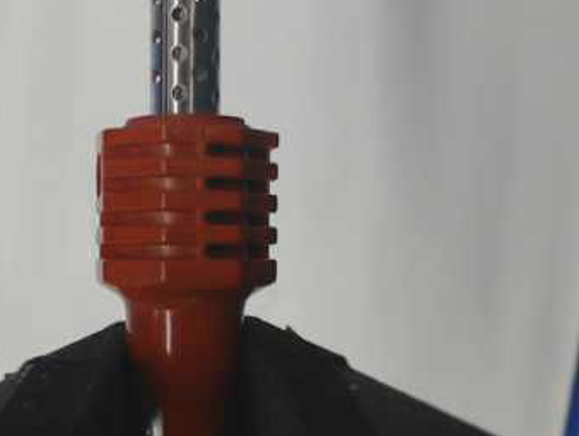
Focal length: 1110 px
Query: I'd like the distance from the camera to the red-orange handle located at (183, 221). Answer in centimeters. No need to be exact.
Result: The depth is 14 centimeters.
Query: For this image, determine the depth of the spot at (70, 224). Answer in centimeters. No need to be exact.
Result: About 26 centimeters from the camera.
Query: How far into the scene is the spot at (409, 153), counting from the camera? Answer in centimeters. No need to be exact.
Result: 27 centimeters, roughly.
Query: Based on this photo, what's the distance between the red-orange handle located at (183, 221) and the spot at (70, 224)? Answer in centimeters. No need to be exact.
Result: They're about 12 centimeters apart.
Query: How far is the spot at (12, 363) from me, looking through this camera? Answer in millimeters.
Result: I'd estimate 267 millimeters.
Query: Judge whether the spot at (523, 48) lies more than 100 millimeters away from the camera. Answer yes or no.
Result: yes
